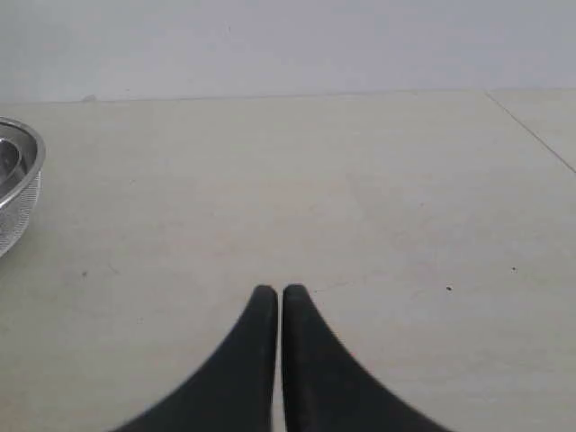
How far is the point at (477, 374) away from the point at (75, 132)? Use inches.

approx 20.3in

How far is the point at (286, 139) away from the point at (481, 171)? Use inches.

approx 8.8in

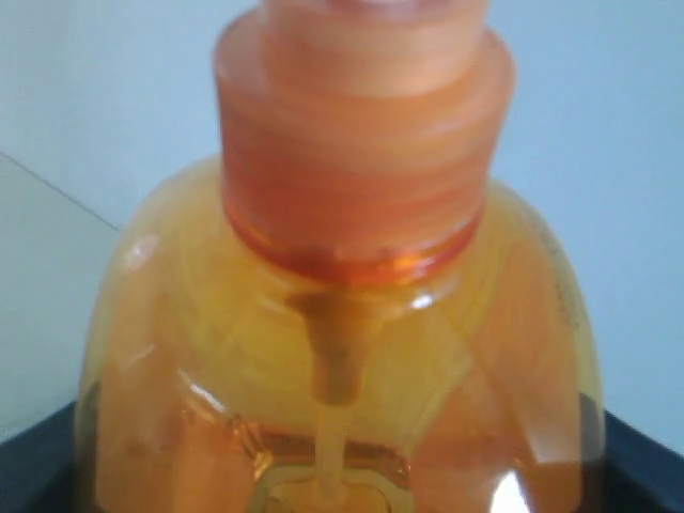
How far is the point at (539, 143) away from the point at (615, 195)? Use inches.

approx 2.5in

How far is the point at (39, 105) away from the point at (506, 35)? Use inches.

approx 26.3in

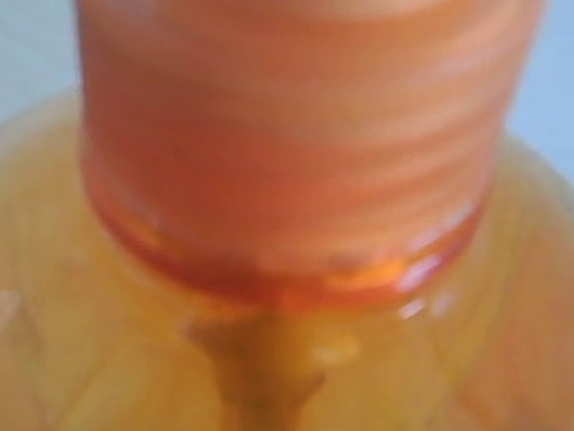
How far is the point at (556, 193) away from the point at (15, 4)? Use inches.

approx 11.5in

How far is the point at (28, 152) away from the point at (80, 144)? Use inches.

approx 0.9in

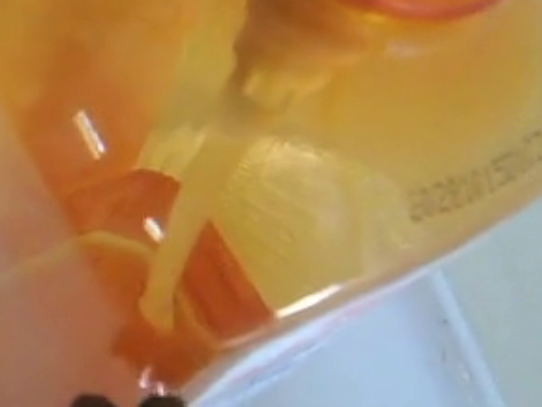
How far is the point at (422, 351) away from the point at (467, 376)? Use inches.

approx 0.7in

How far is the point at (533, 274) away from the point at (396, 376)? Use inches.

approx 3.2in

